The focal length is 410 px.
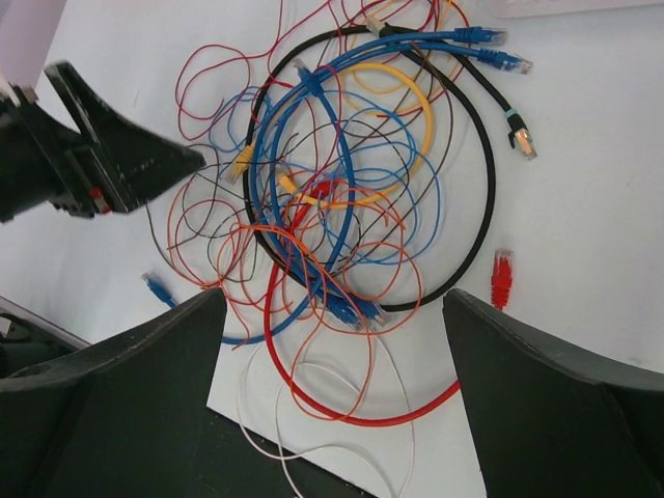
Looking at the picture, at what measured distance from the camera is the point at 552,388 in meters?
0.075

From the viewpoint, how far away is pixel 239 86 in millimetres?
464

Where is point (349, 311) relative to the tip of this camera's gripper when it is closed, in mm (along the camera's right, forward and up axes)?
(12, 194, -34)

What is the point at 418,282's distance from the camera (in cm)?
33.5

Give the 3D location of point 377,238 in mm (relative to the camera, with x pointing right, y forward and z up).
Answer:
(36, 360, 12)

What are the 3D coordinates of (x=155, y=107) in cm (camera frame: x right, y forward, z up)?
(-23.3, 51.5, 18.5)

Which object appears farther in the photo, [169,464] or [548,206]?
[548,206]

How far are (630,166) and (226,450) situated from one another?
16.40 inches

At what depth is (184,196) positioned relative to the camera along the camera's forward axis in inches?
18.38

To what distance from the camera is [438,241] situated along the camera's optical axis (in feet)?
1.120

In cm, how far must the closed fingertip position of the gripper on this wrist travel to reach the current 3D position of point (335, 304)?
19.9

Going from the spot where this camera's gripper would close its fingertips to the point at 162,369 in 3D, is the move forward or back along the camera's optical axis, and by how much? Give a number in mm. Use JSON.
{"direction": "back", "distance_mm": 53}

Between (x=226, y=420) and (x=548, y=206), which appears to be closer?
(x=548, y=206)

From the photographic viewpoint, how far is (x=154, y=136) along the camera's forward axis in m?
0.303

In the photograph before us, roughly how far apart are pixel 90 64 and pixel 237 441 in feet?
1.859

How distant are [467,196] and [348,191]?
10.2cm

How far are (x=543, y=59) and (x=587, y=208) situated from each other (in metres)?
0.132

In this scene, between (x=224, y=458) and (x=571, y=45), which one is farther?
(x=224, y=458)

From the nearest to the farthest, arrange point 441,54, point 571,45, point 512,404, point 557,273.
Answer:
point 512,404 < point 557,273 < point 571,45 < point 441,54

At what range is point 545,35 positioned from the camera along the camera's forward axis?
33.6cm

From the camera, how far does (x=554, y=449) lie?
0.243 feet

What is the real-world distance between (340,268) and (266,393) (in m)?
0.139

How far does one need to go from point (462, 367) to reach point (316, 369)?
251mm

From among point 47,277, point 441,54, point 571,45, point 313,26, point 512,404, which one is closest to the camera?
point 512,404

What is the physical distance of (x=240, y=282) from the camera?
414mm

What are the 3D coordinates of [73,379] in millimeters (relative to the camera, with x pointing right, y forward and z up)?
(-45, 69, -22)

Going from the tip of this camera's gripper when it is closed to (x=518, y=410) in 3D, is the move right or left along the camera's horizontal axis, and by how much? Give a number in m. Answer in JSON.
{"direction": "right", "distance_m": 0.041}
